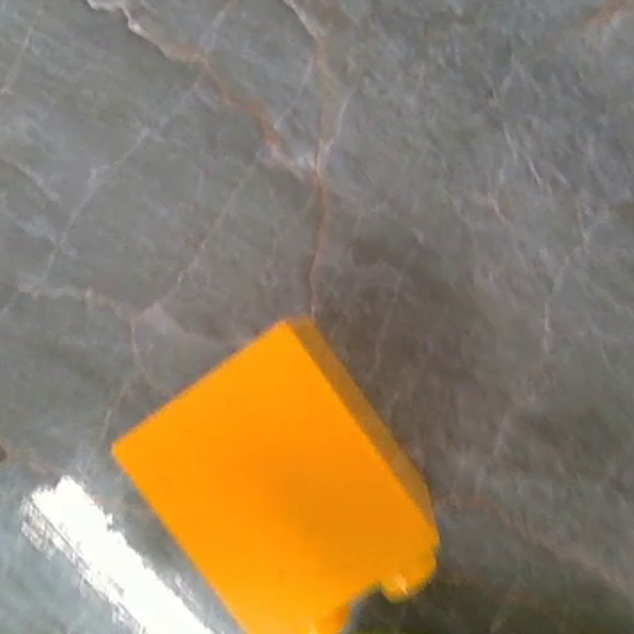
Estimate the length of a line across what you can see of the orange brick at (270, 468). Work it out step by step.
Actual size ≈ 3.9 cm
Opposite edges: (203, 376), (364, 596)
Size in pixels = √((364 − 203)² + (596 − 376)²) = 273 px
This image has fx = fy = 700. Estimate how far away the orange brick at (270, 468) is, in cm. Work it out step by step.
Depth = focal length × actual size ÷ size in pixels = 700 × 3.9 ÷ 273 = 10.0 cm
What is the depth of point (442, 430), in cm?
12.7
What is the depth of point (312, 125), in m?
0.120
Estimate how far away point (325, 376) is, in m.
0.099
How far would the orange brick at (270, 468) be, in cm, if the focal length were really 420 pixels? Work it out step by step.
Depth = focal length × actual size ÷ size in pixels = 420 × 3.9 ÷ 273 = 6.0 cm
